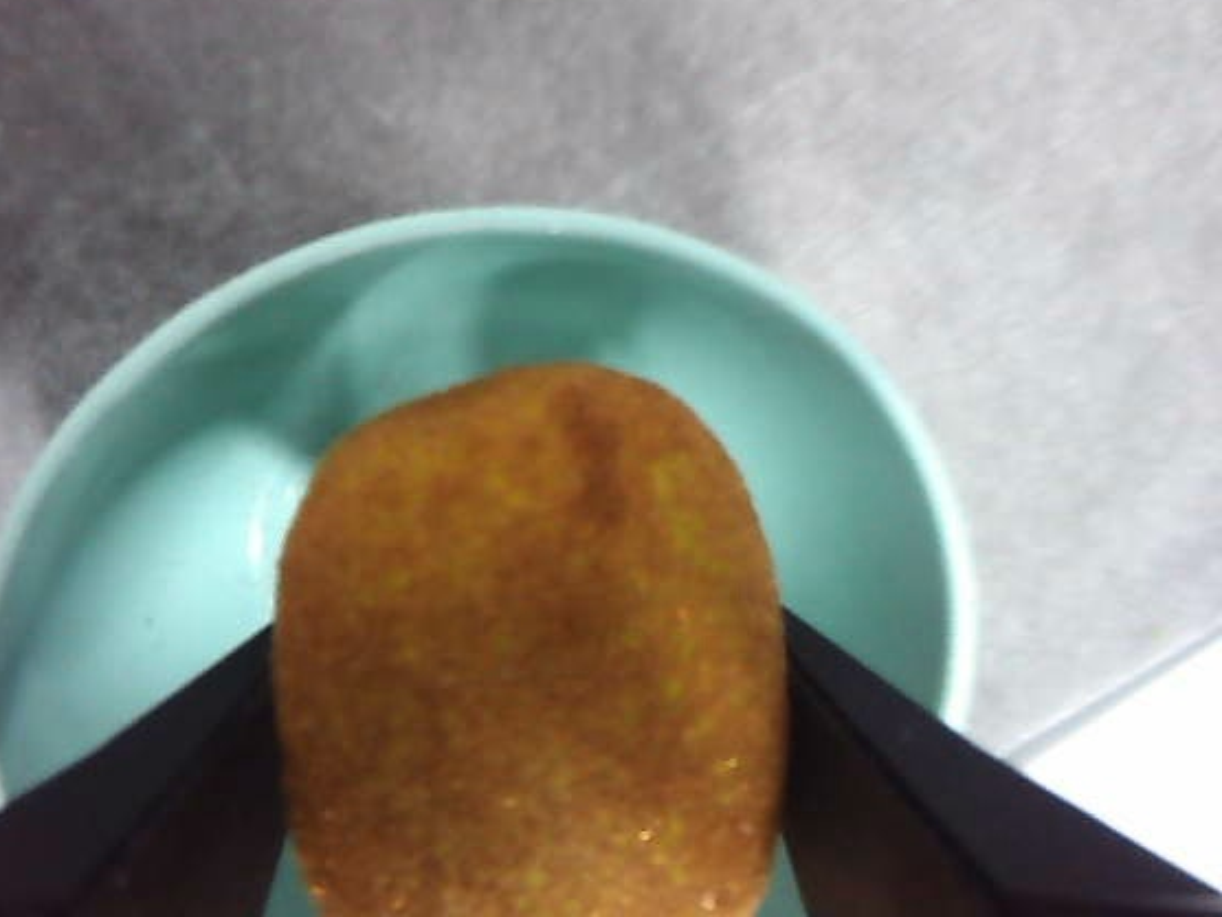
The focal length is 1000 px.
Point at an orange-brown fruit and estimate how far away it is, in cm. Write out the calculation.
Position in the image: (530, 641)
Endpoints: (278, 639), (781, 639)
Apparent size = 781 - 278 = 503 px
Real size: about 5.2 cm
Depth = focal length * real size / apparent size = 1000 * 5.2 / 503 = 10.3 cm
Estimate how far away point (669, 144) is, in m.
0.166
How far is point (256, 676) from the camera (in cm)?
10.2
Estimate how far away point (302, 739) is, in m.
0.099
